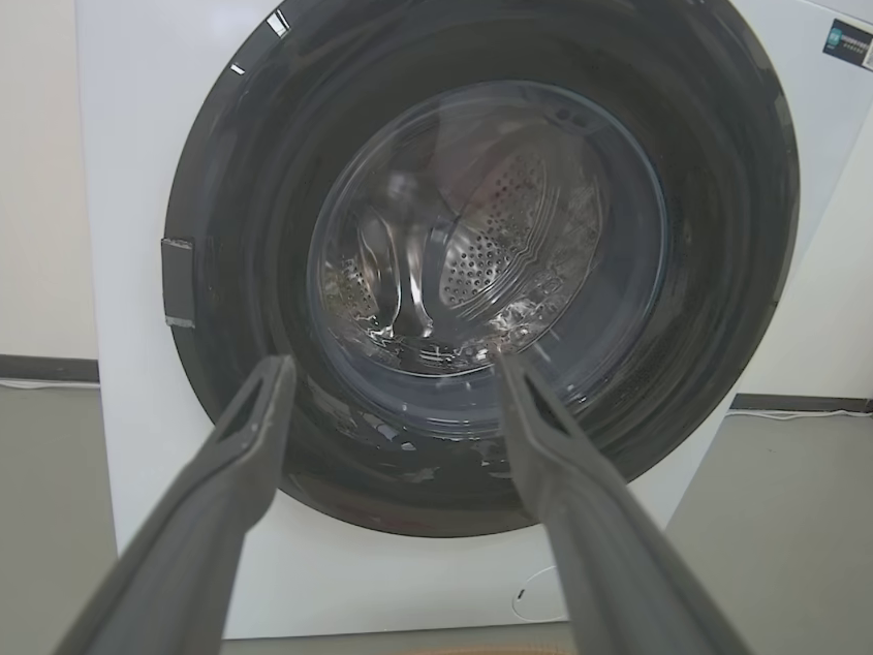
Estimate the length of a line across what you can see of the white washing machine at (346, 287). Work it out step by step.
Actual size ≈ 54.8 cm
Edge pixels: (95, 287), (782, 287)
Apparent size = 782 - 95 = 687 px
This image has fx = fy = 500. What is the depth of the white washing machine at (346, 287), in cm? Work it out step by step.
Depth = focal length * actual size / apparent size = 500 * 54.8 / 687 = 39.9 cm
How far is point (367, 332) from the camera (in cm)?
43.4
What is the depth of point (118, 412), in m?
0.40
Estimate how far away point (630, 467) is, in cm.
45.7
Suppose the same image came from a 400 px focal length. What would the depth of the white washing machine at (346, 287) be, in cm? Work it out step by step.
Depth = focal length * actual size / apparent size = 400 * 54.8 / 687 = 31.9 cm
